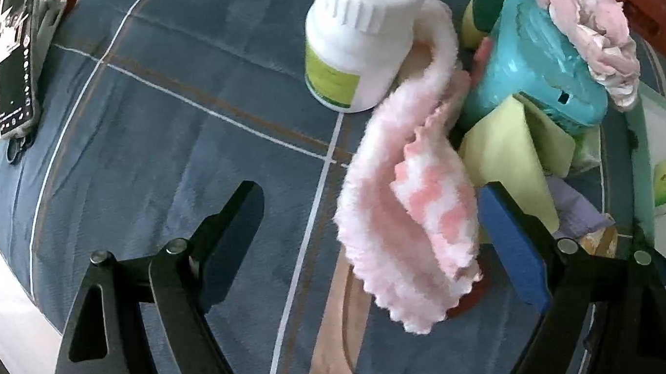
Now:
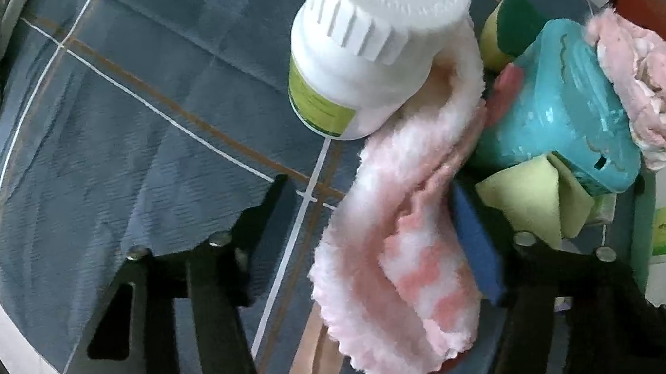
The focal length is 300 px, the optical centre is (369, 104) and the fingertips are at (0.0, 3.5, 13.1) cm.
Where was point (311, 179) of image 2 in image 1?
[330, 146]
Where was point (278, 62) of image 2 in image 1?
[295, 57]
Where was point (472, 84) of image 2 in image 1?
[446, 48]
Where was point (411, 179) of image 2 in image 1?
[408, 124]
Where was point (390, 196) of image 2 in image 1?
[394, 139]
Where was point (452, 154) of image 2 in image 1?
[441, 103]
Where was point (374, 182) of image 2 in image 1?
[379, 129]
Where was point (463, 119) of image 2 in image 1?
[444, 75]
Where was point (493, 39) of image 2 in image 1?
[470, 22]
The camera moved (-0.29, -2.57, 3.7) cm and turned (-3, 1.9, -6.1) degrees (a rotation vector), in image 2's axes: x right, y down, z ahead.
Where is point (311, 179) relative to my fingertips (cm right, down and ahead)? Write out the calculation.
Same point in image 1: (330, 146)
Lens distortion: small
Corrected for the turn = (330, 146) rotated by (3, -1.9, 6.1) degrees = (317, 125)
Shift in y = 125 − 179 = -54 px
Pixels from centre = 125 − 104 = 21 px
Depth = (focal length × move down − pixels from centre × move ahead) ÷ shift = (300 × (-2.57) − 21 × 3.7) ÷ (-54) = (-771 − 77.7) ÷ (-54) = -848.7 ÷ (-54) = 15.7 cm
Right of the camera ≈ -3.2 cm
Down from the camera ≈ 4.1 cm
Offset = (right, down, depth) − fingertips = (-3.2, 4.1, 15.7) − (0.0, 3.5, 13.1) = (-3.2, 0.6, 2.6) cm
If I closed now, would that point be between the fingertips? no
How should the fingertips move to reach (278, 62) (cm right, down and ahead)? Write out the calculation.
Same point in image 1: (295, 57)
Lens distortion: small
Corrected for the turn = (295, 57) rotated by (3, -1.9, 6.1) degrees = (290, 32)
Shift in y = 32 − 62 = -30 px
Pixels from centre = 32 − 104 = -72 px
Depth = (focal length × move down − pixels from centre × move ahead) ÷ shift = (300 × (-2.57) − (-72) × 3.7) ÷ (-30) = (-771 − (-266.4)) ÷ (-30) = -504.6 ÷ (-30) = 16.8 cm
Right of the camera ≈ -5.3 cm
Down from the camera ≈ -2.4 cm
Offset = (right, down, depth) − fingertips = (-5.3, -2.4, 16.8) − (0.0, 3.5, 13.1) = (-5.3, -5.9, 3.7) cm
If I closed now, would that point be between the fingertips? no
